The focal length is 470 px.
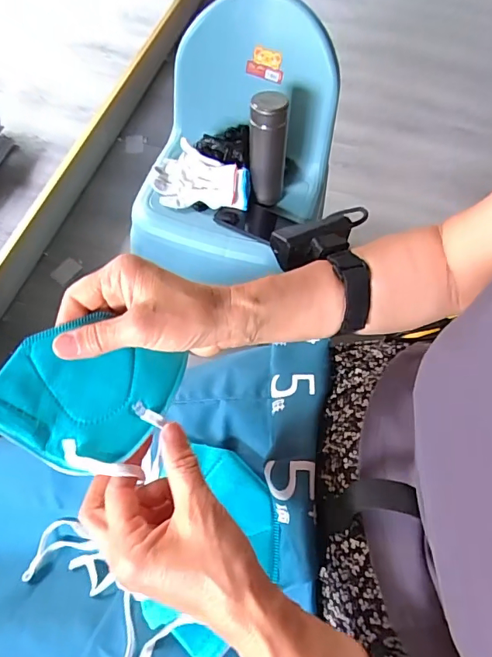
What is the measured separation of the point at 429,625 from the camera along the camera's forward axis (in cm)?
30.0

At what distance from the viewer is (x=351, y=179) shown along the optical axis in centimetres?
127.2

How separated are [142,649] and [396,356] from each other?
0.327 meters

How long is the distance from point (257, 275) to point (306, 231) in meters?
0.417

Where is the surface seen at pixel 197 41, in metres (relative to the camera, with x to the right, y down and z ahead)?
(-0.087, -0.517, 0.842)

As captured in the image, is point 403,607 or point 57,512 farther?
point 57,512

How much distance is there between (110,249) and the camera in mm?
1202

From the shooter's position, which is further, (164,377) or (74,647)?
(74,647)

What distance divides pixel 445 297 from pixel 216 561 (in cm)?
27.6

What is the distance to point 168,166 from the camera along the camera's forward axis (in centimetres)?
85.2

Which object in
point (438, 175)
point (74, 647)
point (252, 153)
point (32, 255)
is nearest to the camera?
point (74, 647)

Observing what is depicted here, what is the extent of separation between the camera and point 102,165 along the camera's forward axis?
123.6cm

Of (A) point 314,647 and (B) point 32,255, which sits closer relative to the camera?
(A) point 314,647

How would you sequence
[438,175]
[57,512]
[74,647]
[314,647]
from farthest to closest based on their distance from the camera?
[438,175] → [57,512] → [74,647] → [314,647]

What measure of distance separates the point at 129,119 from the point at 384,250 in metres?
1.053

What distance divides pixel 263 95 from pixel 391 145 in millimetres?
798

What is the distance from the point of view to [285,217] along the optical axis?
0.857 meters

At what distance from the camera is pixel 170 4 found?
4.174 ft

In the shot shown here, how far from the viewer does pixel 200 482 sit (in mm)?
293

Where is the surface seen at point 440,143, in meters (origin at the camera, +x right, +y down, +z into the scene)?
(0.601, -0.572, 1.444)

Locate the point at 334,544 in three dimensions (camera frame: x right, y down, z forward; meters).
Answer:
(0.067, 0.162, 0.350)

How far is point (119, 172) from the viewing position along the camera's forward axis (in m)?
1.264

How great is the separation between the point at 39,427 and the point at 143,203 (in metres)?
0.593
